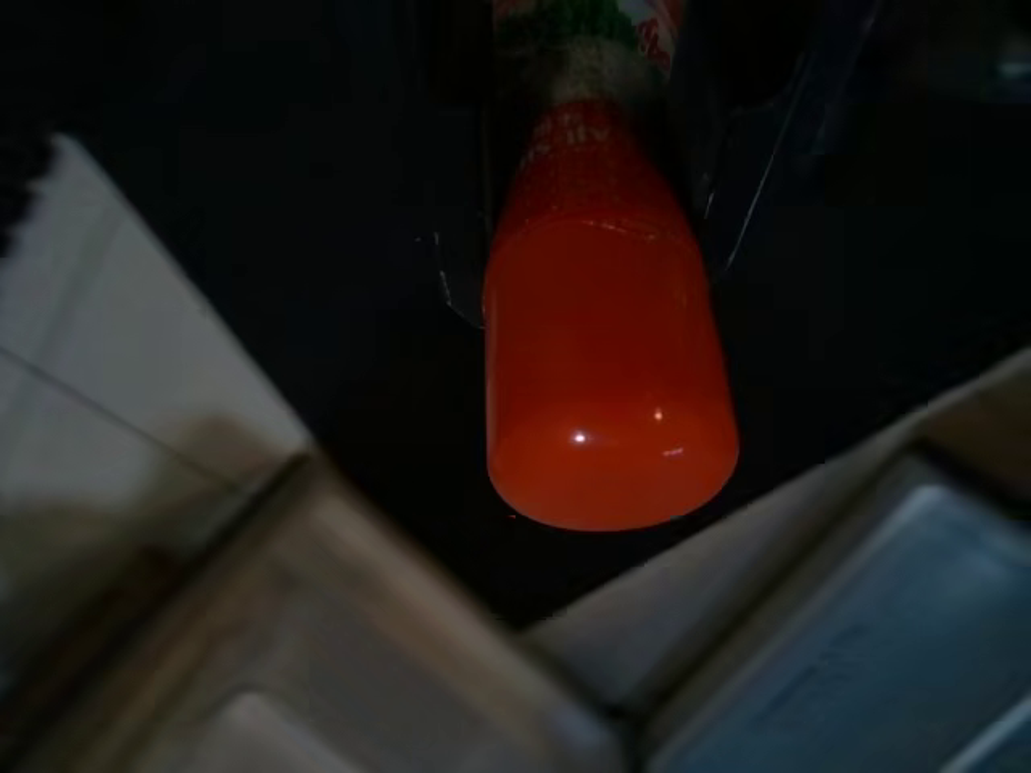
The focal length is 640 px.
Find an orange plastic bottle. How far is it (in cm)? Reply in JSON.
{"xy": [614, 435], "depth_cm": 6.2}
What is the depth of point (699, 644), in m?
0.788
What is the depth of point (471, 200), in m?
0.071
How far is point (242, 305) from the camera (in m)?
0.678
